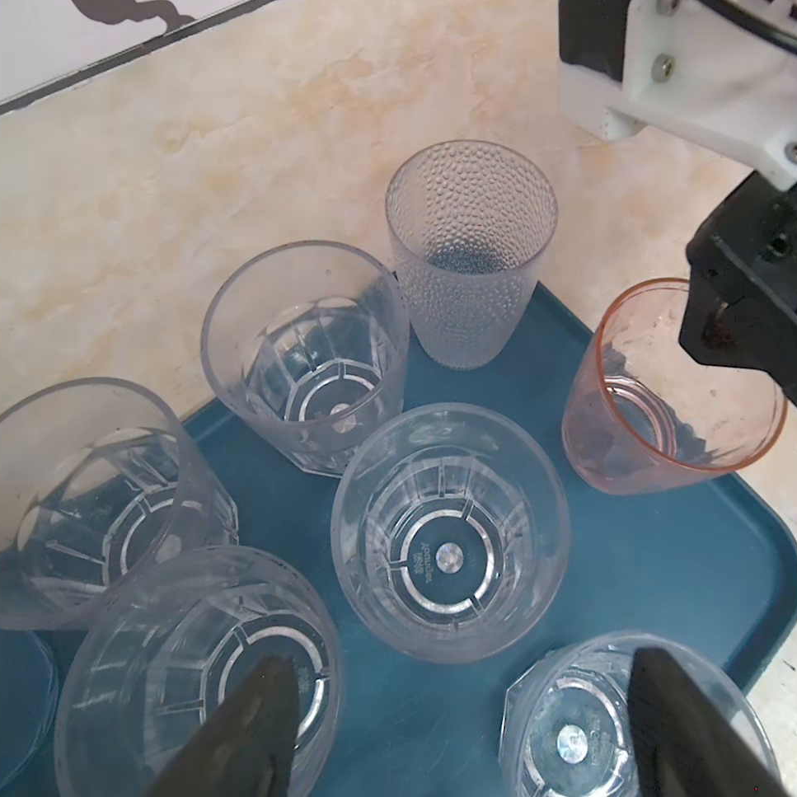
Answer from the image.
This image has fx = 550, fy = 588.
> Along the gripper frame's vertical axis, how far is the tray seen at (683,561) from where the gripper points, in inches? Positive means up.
-4.7
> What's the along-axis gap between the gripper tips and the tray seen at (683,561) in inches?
5.8
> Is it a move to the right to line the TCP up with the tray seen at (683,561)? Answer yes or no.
Yes.
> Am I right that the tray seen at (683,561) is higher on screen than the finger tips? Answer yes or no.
Yes.
